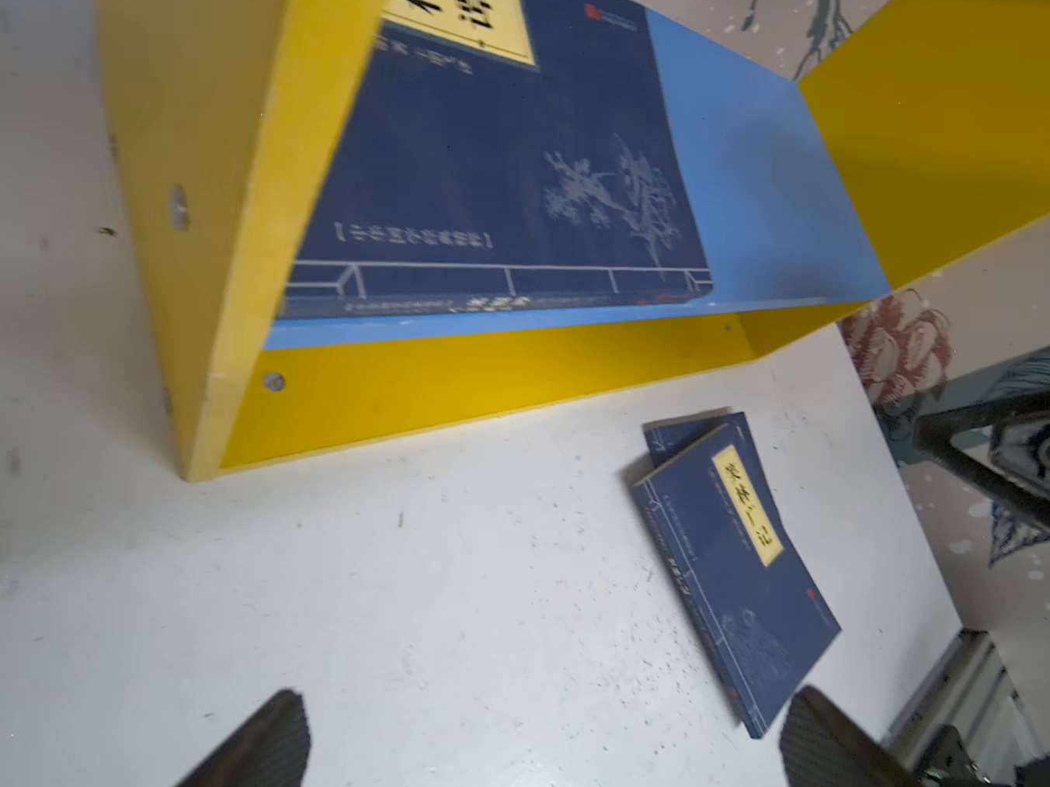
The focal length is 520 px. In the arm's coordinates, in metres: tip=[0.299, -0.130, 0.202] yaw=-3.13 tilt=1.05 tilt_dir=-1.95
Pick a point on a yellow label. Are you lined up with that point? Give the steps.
Yellow label: at (730, 468)
Going straight down, the gripper lands at: (299, 705)
Error right in the picture ≈ 0.304 m
Error up in the picture ≈ 0.161 m
Picture right, in the arm's axes = (cos(yaw), sin(yaw)) = (cos(-3.13), sin(-3.13)) = (-1.000, -0.012)
Picture up, in the arm's axes = (-sin(yaw), cos(yaw)) = (0.012, -1.000)
Move = error right × picture right + error up × picture up = 0.304 × (-1.000, -0.012) + 0.161 × (0.012, -1.000) = (-0.302, -0.165) m
New position = tip + move = (0.299, -0.130) + (-0.302, -0.165) = (-0.003, -0.295) m
Distance to move = √((-0.302)² + (-0.165)²) = 0.344 m
Lined up (within 0.02 m)? 0.344 ≥ 0.02, so no
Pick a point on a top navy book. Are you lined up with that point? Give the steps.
Top navy book: at (502, 196)
Going straight down, the gripper lands at: (299, 705)
Error right in the picture ≈ 0.000 m
Error up in the picture ≈ 0.141 m
Picture right, in the arm's axes = (cos(yaw), sin(yaw)) = (cos(-3.13), sin(-3.13)) = (-1.000, -0.012)
Picture up, in the arm's axes = (-sin(yaw), cos(yaw)) = (0.012, -1.000)
Move = error right × picture right + error up × picture up = 0.000 × (-1.000, -0.012) + 0.141 × (0.012, -1.000) = (0.002, -0.141) m
New position = tip + move = (0.299, -0.130) + (0.002, -0.141) = (0.301, -0.271) m
Distance to move = √(0.002² + (-0.141)²) = 0.141 m
Lined up (within 0.02 m)? 0.141 ≥ 0.02, so no
